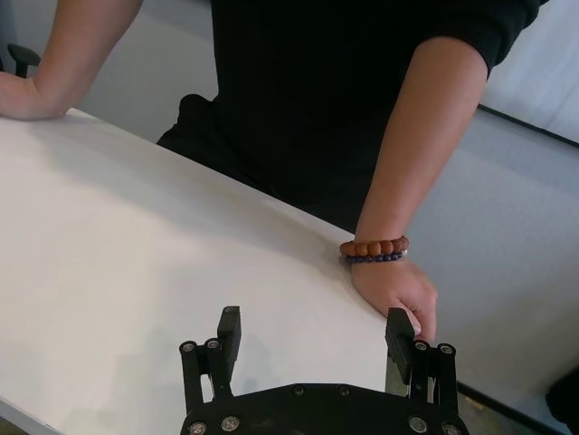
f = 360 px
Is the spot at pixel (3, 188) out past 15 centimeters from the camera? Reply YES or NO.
YES
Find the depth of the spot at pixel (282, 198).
About 57.2 centimeters.
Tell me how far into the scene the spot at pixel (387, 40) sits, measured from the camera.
40.5 centimeters from the camera.
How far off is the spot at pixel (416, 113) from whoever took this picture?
Looks like 35.7 centimeters.
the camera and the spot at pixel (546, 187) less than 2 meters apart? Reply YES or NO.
YES
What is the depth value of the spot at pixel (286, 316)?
The depth is 31.3 centimeters.
